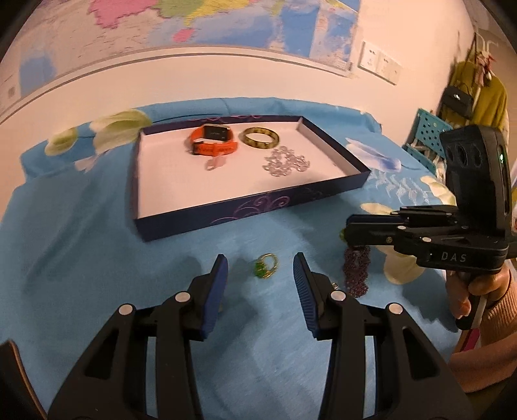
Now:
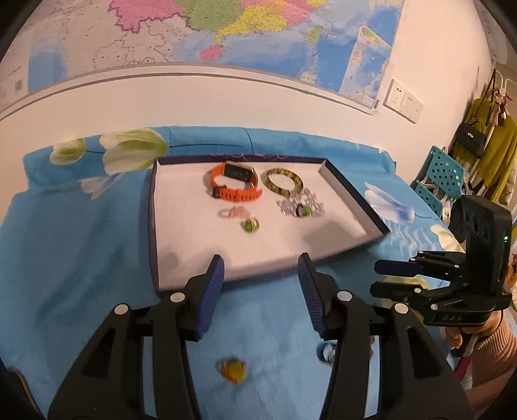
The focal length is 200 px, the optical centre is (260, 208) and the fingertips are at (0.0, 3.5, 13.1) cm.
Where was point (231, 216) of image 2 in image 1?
[211, 168]
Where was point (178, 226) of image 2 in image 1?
[161, 180]
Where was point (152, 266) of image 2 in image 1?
[135, 210]
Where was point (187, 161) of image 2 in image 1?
[169, 129]
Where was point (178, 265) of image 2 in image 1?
[160, 209]
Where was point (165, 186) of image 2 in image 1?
[149, 150]
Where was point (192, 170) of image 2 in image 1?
[173, 136]
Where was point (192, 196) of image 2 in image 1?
[174, 156]
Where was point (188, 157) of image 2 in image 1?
[170, 124]
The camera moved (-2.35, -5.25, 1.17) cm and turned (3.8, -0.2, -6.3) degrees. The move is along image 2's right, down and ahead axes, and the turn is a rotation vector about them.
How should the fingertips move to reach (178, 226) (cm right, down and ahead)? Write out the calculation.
Match in image 1: (161, 180)
Lens distortion: too large to triangulate
Depth by eye ≈ 20.4 cm
Right of the camera ≈ -8.9 cm
Down from the camera ≈ 2.0 cm
Offset = (right, down, depth) - fingertips = (-8.9, 2.0, 20.4) - (0.0, 3.5, 13.1) = (-8.9, -1.5, 7.3) cm
If I closed now, would that point be between the fingertips? no
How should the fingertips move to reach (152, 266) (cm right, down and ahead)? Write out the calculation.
Match in image 1: (135, 210)
Lens distortion: too large to triangulate
Depth by eye ≈ 13.8 cm
Right of the camera ≈ -8.6 cm
Down from the camera ≈ 4.6 cm
Offset = (right, down, depth) - fingertips = (-8.6, 4.6, 13.8) - (0.0, 3.5, 13.1) = (-8.6, 1.1, 0.7) cm
If I closed now, would that point be between the fingertips? no
